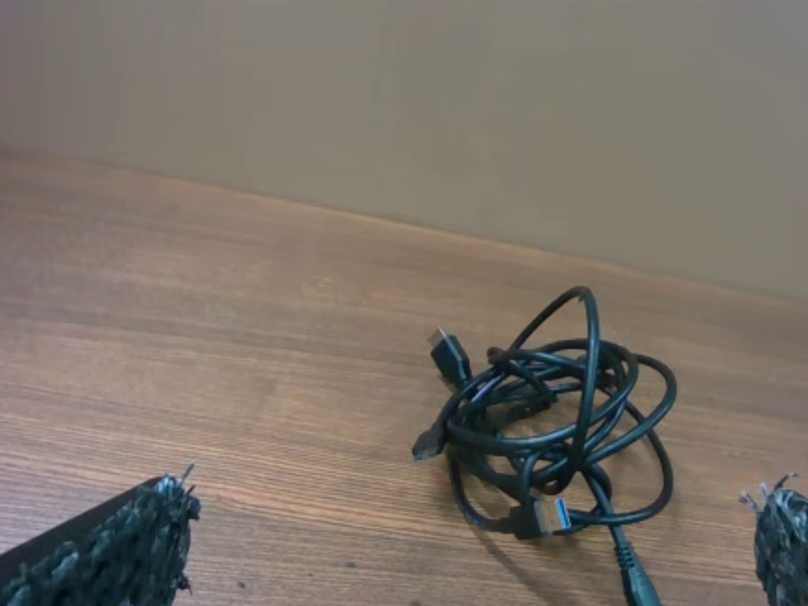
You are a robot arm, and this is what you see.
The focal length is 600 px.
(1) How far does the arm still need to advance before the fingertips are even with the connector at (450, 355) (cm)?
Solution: around 26.8 cm
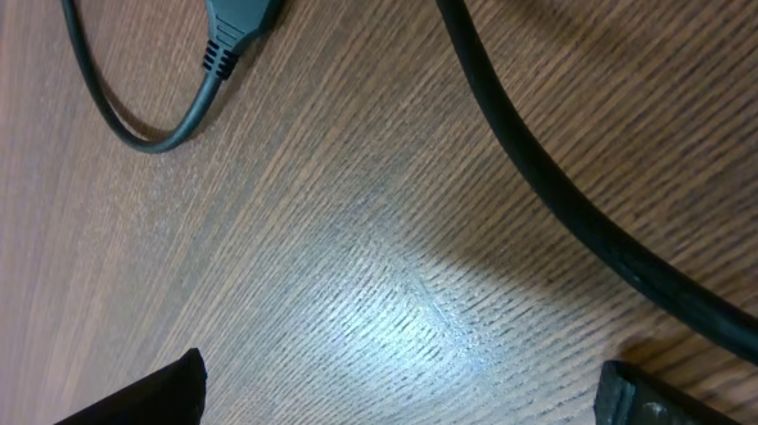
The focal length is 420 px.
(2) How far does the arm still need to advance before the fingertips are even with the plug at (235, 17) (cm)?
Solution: around 7.3 cm
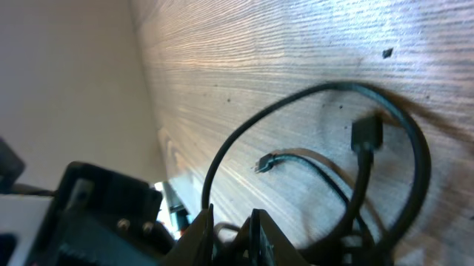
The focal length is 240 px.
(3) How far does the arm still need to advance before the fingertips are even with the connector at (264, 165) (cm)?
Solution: around 14.1 cm
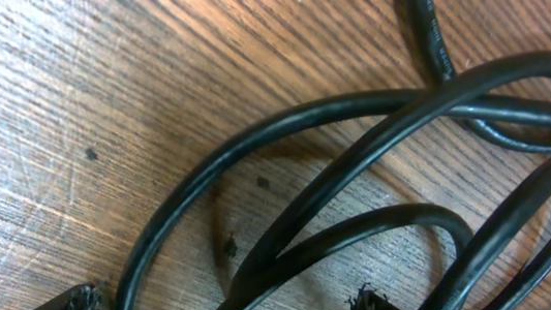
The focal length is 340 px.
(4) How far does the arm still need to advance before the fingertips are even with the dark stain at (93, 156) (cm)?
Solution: around 1.0 cm
